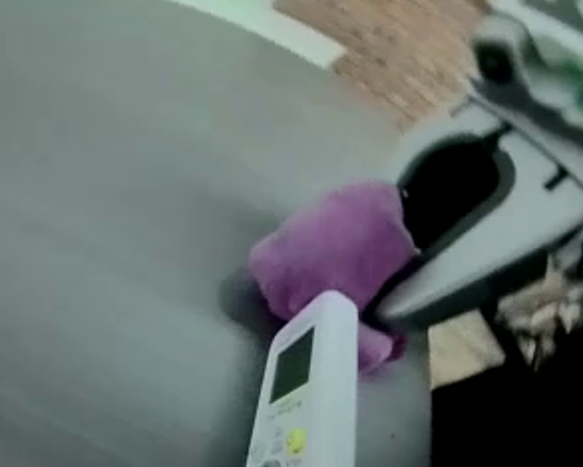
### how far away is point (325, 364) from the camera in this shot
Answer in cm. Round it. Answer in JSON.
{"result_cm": 9}

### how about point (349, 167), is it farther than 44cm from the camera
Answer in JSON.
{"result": false}

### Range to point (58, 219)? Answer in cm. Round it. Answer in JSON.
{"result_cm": 13}

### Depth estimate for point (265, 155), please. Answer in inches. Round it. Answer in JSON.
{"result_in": 10}

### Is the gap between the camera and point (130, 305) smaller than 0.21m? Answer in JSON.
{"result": true}

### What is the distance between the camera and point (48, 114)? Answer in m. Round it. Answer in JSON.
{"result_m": 0.18}

